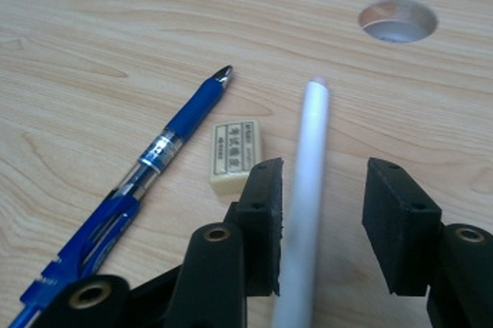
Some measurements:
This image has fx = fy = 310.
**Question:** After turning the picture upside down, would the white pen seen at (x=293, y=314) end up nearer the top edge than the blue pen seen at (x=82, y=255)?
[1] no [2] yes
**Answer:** [2] yes

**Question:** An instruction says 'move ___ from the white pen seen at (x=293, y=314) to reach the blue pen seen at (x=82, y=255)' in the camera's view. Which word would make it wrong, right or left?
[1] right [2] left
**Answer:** [1] right

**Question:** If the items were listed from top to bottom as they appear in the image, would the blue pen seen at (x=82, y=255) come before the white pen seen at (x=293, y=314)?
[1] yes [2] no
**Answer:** [1] yes

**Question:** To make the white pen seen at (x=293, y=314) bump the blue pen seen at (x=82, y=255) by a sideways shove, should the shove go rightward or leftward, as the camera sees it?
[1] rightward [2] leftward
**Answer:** [2] leftward

